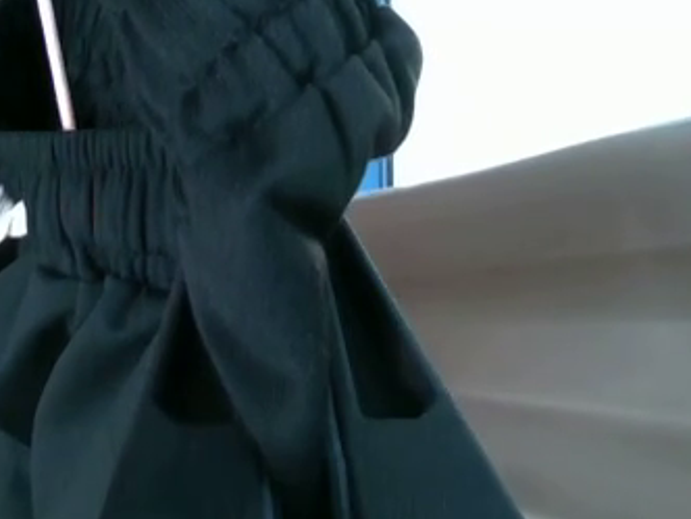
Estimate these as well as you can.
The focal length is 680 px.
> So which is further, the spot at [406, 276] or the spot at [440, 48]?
The spot at [440, 48]
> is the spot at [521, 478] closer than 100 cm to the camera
Yes
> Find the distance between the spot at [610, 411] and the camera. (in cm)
78.1 cm
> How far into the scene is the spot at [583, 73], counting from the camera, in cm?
111.5 cm
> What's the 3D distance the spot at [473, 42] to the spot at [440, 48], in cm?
9.4 cm
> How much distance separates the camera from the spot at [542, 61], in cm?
118.4 cm
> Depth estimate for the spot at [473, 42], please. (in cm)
131.2 cm
